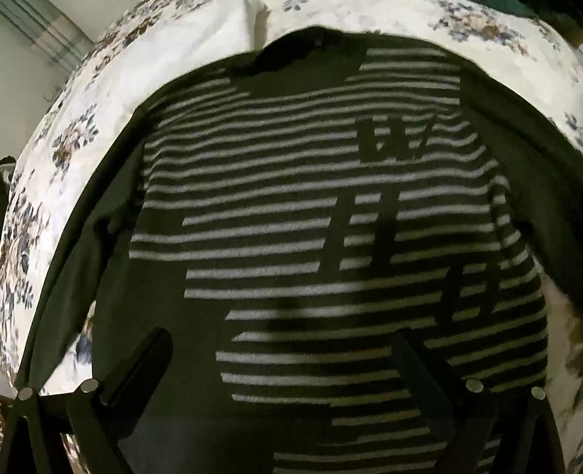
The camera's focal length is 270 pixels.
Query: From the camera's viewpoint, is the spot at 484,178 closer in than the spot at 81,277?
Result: Yes.
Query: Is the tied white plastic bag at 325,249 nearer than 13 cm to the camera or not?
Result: Not in the image.
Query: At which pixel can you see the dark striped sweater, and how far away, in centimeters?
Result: 300,235, 22.5 cm
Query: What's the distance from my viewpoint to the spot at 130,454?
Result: 18.3 cm.
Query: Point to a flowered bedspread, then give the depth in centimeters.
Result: 201,40, 31.1 cm
